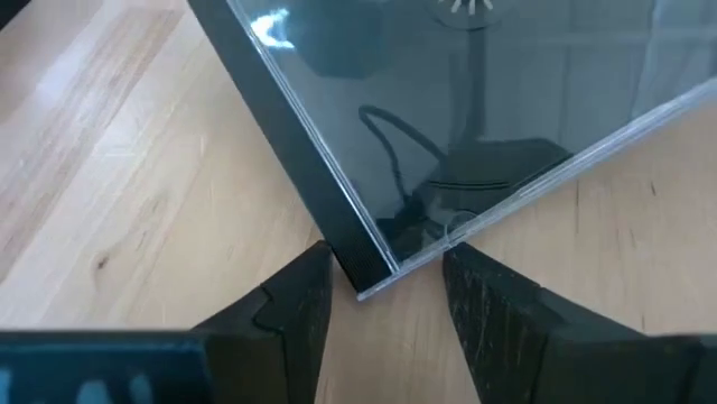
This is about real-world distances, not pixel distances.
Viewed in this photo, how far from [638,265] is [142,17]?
0.218m

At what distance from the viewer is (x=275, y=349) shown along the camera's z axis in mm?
53

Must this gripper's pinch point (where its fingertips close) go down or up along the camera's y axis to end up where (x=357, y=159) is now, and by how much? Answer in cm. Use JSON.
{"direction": "up", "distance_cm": 3.2}

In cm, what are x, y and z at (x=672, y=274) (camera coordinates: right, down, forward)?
(8.6, 2.0, 9.8)

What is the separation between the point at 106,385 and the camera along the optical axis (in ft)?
0.118

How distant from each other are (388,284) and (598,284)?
0.189ft

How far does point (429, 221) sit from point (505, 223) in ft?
0.076

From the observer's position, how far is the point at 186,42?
15.9 cm

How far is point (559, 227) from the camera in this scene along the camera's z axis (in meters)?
0.107

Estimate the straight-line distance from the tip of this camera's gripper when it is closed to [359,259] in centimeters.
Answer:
1.1

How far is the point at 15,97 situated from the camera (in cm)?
15.2

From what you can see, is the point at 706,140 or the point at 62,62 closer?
the point at 706,140

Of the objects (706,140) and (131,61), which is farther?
(131,61)

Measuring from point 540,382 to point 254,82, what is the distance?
0.116 m

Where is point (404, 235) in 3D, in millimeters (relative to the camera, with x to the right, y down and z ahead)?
(14, 10, 109)

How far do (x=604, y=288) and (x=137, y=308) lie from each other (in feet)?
0.442

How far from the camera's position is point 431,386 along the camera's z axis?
91 millimetres

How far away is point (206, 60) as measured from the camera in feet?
0.501

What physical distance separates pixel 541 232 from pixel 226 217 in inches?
3.88

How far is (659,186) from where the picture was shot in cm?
11.1

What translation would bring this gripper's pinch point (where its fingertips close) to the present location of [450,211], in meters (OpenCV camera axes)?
(0.017, -0.016, 0.001)

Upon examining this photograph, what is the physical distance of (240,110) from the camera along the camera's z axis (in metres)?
0.139

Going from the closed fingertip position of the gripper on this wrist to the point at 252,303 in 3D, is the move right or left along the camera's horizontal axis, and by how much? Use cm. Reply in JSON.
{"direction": "left", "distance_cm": 3.0}

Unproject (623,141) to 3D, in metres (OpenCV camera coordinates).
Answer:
(0.087, -0.020, 0.117)
